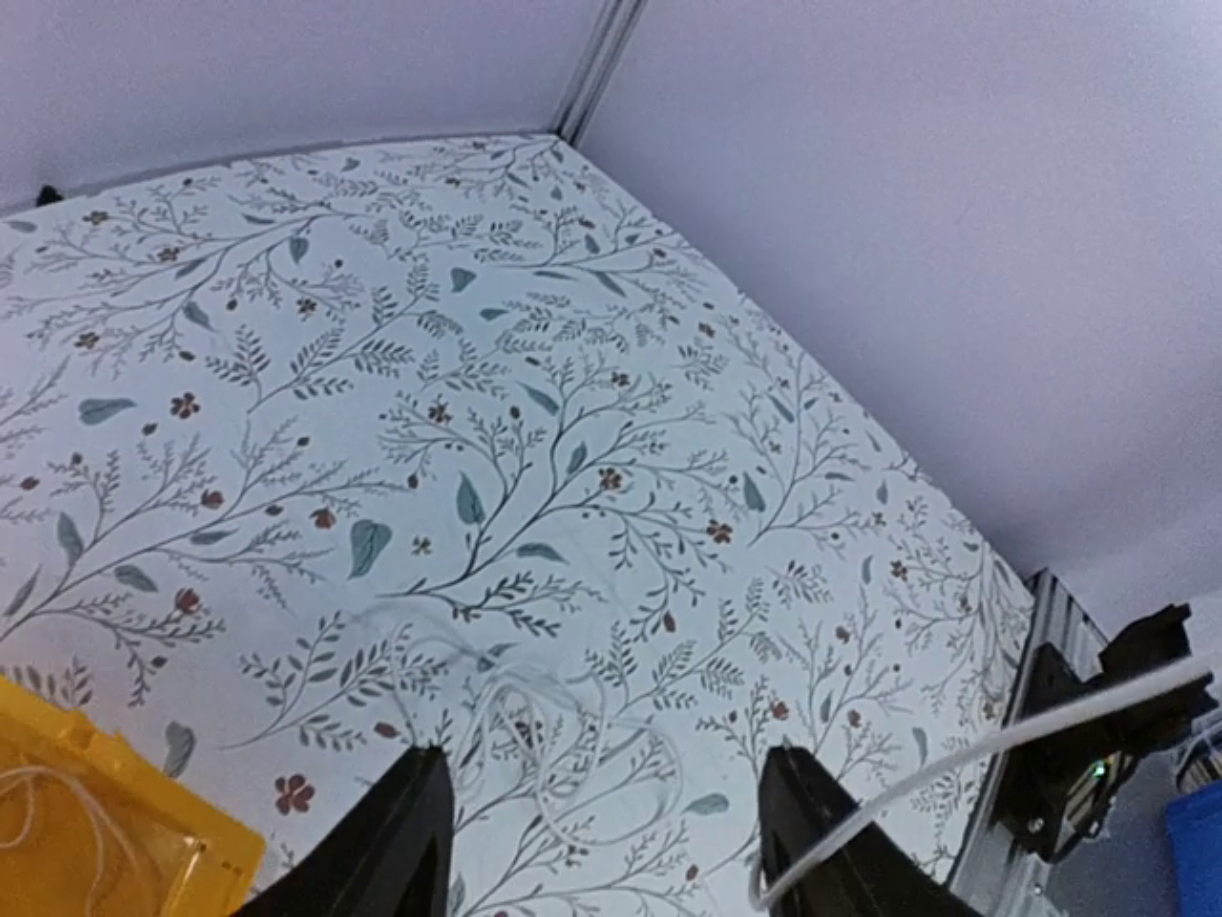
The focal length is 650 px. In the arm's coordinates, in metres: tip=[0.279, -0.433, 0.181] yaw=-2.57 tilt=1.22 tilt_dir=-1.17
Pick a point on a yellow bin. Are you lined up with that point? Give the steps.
Yellow bin: at (184, 860)
Where the gripper would land if lowered vertically: (412, 859)
Error right in the picture ≈ -0.081 m
Error up in the picture ≈ -0.022 m
Picture right, in the arm's axes = (cos(yaw), sin(yaw)) = (cos(-2.57), sin(-2.57)) = (-0.841, -0.541)
Picture up, in the arm's axes = (-sin(yaw), cos(yaw)) = (0.541, -0.841)
Move = error right * picture right + error up * picture up = -0.081 * (-0.841, -0.541) + (-0.022) * (0.541, -0.841) = (0.056, 0.062) m
Target = tip + move = (0.279, -0.433) + (0.056, 0.062) = (0.335, -0.371) m
Length of the move = sqrt(0.056^2 + 0.062^2) = 0.084 m
Lined up (within 0.02 m)? 0.084 >= 0.02, so no
